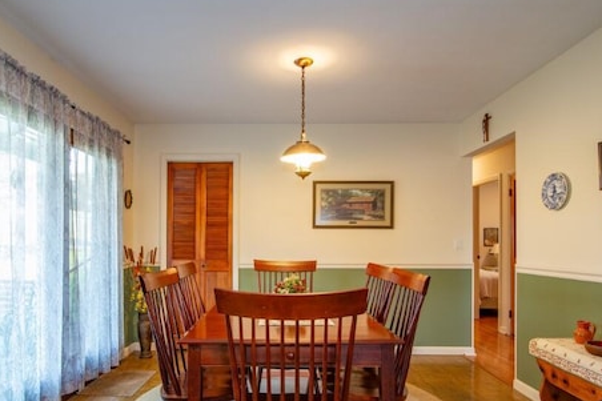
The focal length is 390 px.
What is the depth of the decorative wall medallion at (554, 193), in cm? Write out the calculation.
Edges: (555, 171), (555, 211)
Physical span ≈ 28.2 cm
Span in the image = 211 − 171 = 40 px
Distance = focal length × physical span / span in the image = 390 × 28.2 / 40 = 274.9 cm
